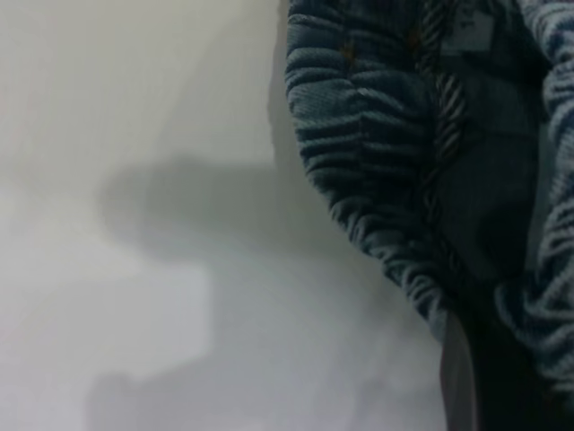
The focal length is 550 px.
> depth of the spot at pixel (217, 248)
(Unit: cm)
18.1
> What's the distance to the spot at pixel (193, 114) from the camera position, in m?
0.181
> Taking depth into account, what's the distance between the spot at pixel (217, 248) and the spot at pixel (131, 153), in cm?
4.1
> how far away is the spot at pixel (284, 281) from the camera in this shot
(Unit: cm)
18.3
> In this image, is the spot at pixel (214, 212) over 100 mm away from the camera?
yes
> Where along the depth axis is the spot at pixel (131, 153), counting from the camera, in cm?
17.8
